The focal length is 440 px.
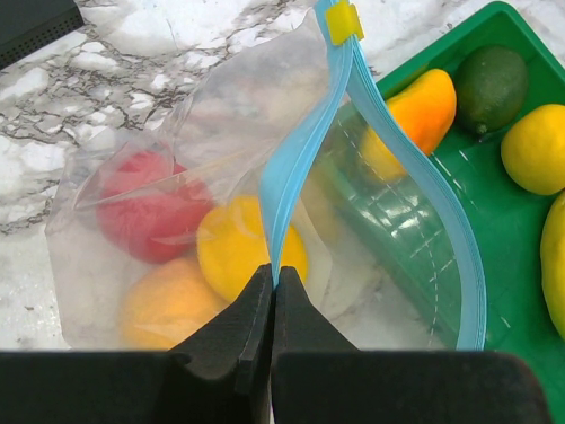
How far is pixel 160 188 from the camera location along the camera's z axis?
1.014 ft

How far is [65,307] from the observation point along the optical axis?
328 mm

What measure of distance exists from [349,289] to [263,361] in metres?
0.30

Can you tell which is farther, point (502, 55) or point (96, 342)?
point (502, 55)

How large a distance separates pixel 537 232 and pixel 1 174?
465mm

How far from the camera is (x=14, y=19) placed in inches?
13.62

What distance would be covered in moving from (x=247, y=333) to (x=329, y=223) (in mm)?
290

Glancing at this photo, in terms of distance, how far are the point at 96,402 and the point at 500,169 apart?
45.2cm

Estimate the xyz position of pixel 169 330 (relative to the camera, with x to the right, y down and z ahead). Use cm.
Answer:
(-6.6, 7.0, 26.1)

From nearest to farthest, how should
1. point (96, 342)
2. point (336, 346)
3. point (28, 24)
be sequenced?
point (336, 346)
point (96, 342)
point (28, 24)

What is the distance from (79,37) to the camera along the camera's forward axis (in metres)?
0.38

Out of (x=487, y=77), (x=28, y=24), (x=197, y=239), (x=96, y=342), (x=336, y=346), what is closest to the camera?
(x=336, y=346)

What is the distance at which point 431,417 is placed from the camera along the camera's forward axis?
30mm

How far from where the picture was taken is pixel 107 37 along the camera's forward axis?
38.2 centimetres

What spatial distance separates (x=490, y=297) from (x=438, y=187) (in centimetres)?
25.7

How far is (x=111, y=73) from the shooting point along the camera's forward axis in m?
0.38

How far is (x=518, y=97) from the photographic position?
0.37 metres

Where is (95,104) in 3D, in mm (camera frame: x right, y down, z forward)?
(-153, -88, 366)

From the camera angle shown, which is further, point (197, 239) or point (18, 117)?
point (18, 117)

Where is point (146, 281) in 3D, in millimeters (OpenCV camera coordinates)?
(-89, 45, 290)

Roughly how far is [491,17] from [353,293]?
0.27 metres

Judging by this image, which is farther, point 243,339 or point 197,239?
point 197,239

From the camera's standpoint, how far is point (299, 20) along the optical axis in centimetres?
42.0
